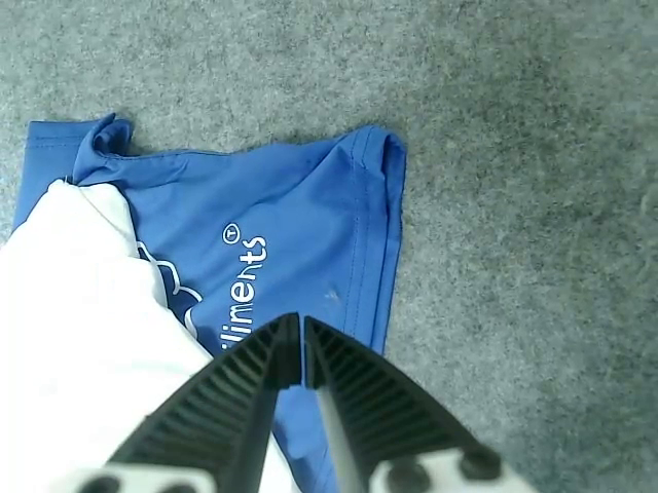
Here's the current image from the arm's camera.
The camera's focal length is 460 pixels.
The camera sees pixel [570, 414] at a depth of 10 inches.
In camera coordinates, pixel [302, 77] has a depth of 11 inches.
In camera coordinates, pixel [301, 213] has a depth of 10 inches.
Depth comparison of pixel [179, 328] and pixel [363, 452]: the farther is pixel [179, 328].
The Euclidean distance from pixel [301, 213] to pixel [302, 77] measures 3 inches.
